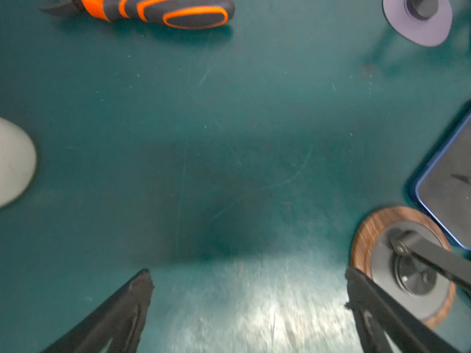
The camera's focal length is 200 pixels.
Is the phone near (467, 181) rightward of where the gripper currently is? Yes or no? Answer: yes
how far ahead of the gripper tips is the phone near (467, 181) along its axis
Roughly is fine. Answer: 0.10 metres
